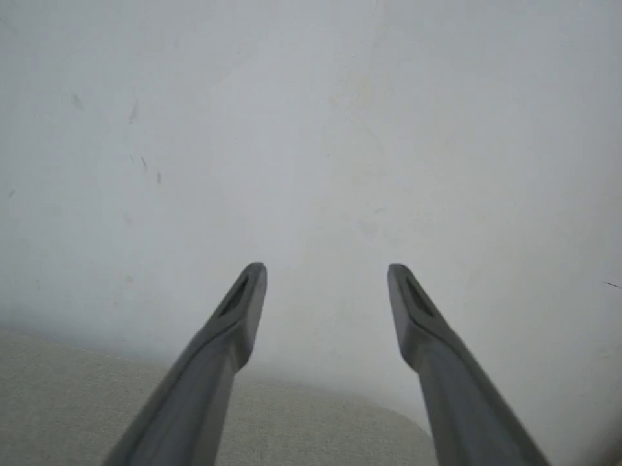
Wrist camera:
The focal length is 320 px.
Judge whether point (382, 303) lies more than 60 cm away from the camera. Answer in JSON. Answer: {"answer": false}
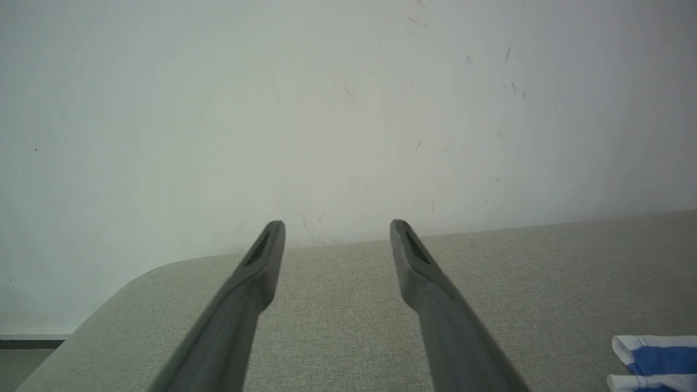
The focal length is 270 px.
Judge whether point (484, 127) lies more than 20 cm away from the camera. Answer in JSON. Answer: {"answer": true}
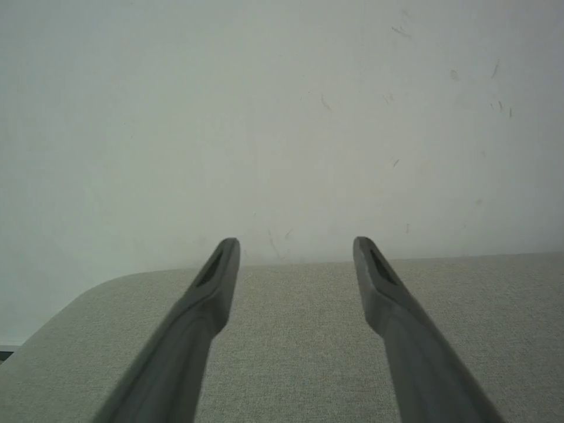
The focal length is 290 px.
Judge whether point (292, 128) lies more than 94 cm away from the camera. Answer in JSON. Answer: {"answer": false}
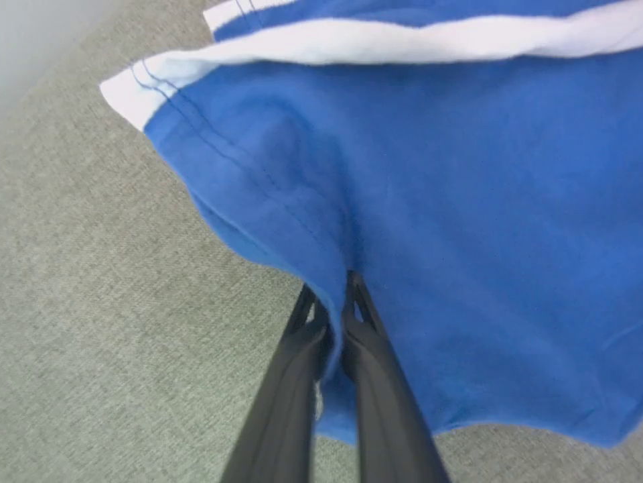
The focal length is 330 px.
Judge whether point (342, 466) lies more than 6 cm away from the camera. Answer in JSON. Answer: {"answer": true}
